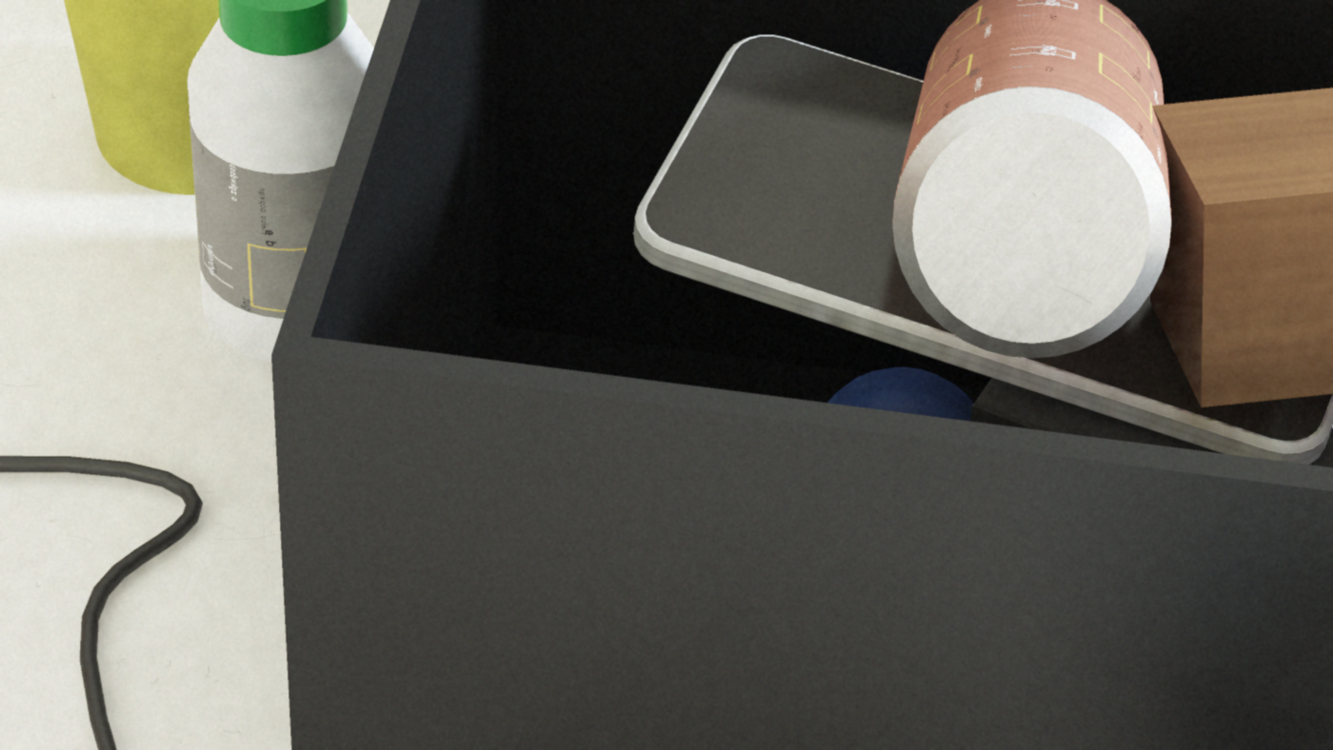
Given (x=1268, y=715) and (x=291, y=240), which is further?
(x=291, y=240)

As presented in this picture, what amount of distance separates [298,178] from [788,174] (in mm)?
142

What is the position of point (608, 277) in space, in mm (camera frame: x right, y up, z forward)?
(-14, 24, 980)

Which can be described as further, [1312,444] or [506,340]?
[506,340]

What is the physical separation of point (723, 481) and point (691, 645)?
4.6 centimetres

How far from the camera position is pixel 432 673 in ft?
2.608

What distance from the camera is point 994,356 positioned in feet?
2.725

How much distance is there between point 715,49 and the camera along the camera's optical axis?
0.927 metres

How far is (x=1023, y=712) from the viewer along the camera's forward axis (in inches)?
30.57

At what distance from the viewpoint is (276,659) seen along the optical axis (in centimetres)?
91.7

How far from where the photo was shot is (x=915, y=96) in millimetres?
880

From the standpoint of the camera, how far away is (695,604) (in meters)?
0.770

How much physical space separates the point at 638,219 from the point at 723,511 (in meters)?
0.115

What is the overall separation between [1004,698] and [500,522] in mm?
103

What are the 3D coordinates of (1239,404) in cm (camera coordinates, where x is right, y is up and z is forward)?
(11.7, -0.6, 82.5)

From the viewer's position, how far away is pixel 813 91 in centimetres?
87.9

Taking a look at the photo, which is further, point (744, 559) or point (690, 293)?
point (690, 293)

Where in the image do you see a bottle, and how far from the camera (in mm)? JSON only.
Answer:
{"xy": [267, 152], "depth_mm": 943}
